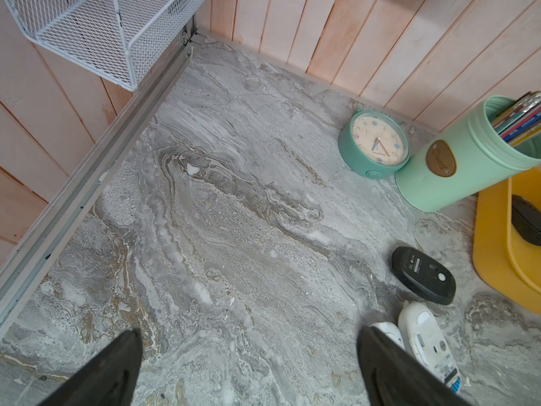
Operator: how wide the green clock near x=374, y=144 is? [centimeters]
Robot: It measures about 11.4 cm.
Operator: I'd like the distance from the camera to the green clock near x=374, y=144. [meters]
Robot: 0.404 m, roughly.
